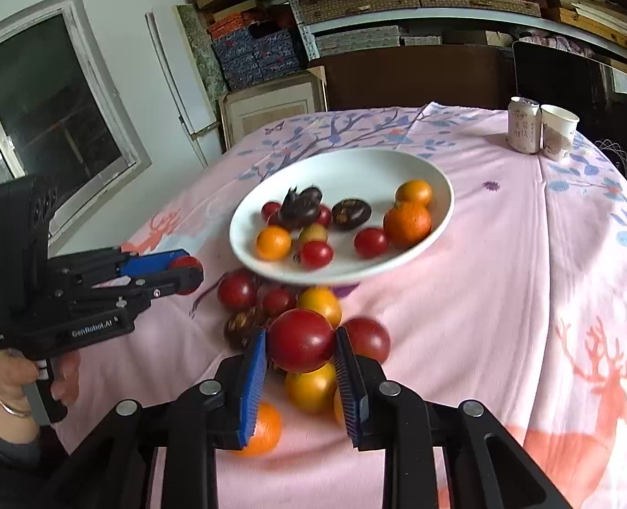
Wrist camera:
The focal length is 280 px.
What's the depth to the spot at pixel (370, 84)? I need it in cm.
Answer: It's about 109.1 centimetres away.
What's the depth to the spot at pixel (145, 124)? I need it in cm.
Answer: It's about 113.2 centimetres away.
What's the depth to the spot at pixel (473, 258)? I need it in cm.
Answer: It's about 24.3 centimetres away.
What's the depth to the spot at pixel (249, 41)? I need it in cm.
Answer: It's about 121.5 centimetres away.
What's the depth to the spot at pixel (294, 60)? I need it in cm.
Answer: It's about 122.1 centimetres away.
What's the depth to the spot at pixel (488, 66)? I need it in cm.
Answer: It's about 79.0 centimetres away.
